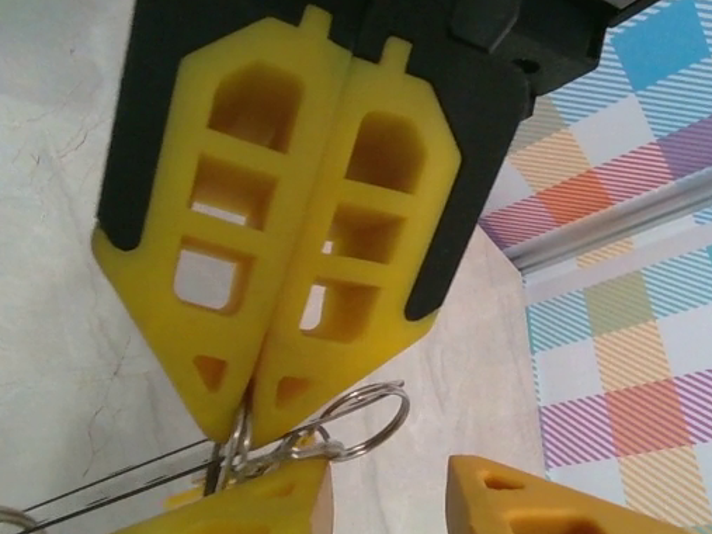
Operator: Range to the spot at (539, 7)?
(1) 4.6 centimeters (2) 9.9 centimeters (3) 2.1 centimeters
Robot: (2) 9.9 centimeters
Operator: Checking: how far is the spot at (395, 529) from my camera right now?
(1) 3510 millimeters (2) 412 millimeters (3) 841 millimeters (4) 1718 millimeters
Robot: (2) 412 millimeters
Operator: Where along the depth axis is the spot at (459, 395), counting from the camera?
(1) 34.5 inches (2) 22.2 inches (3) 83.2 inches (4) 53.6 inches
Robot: (2) 22.2 inches
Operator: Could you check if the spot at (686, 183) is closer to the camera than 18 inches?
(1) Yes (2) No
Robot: (2) No
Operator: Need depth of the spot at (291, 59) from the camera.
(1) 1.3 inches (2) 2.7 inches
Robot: (2) 2.7 inches
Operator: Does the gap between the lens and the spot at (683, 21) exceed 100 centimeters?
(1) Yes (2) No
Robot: (2) No
